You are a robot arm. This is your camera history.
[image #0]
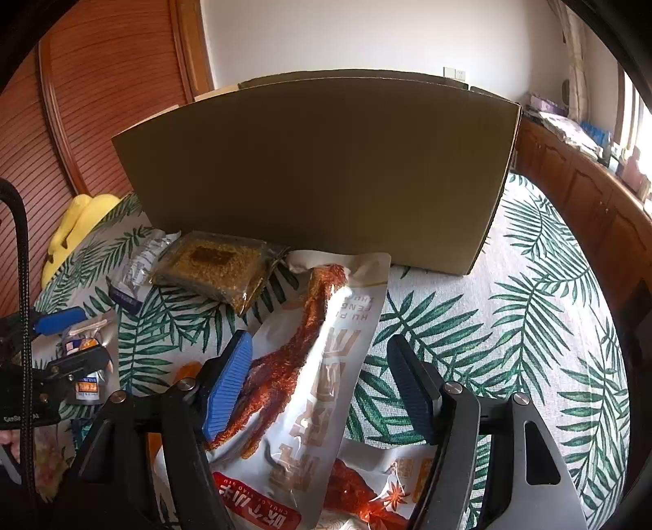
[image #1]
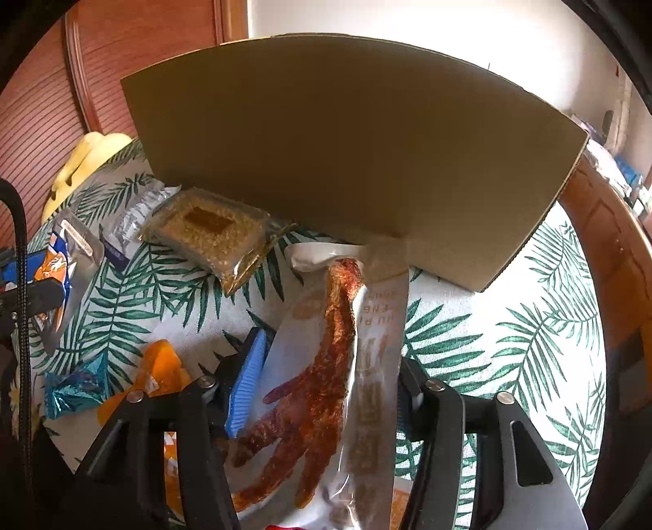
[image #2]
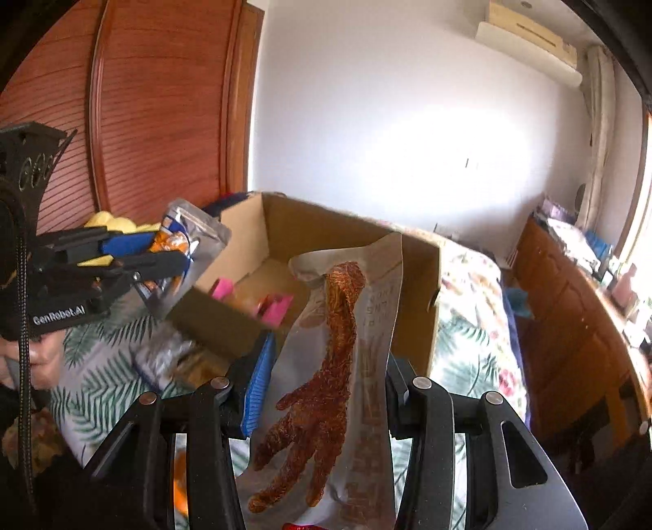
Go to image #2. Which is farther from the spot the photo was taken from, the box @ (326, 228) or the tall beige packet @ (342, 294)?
The box

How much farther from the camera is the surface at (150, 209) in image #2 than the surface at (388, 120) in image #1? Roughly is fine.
30 in

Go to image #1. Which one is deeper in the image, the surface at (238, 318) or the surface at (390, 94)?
The surface at (238, 318)

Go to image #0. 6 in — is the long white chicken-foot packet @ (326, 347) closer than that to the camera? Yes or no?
Yes

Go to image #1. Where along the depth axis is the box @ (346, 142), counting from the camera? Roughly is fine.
Approx. 4 in

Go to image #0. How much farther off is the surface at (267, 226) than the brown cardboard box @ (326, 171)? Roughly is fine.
Approx. 2 in

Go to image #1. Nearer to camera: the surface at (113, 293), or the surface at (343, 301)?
The surface at (343, 301)

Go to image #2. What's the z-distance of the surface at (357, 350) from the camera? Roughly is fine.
Approx. 4 in

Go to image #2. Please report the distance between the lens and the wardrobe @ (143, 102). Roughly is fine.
Approx. 23 in

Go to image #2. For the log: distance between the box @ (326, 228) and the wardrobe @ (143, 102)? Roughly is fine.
Approx. 34 in

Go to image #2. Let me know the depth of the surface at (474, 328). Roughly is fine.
Approx. 14 in

